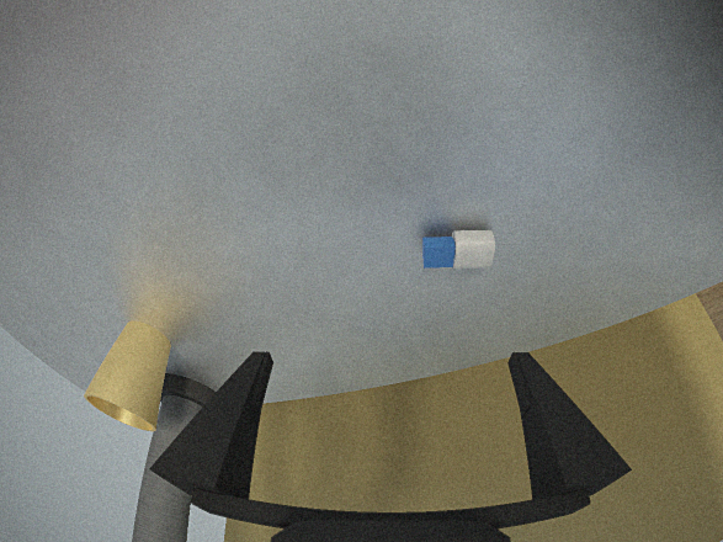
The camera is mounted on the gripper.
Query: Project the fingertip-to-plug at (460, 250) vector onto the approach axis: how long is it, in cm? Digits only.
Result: 6.0
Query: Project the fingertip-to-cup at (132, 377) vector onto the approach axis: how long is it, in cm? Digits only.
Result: 2.8
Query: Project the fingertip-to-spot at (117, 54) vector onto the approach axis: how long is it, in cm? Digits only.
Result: 5.9
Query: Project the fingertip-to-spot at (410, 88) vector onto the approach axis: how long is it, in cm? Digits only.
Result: 6.5
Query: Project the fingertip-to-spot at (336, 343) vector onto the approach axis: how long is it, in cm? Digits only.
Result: 8.6
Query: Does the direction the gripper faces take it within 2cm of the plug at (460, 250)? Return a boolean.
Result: False
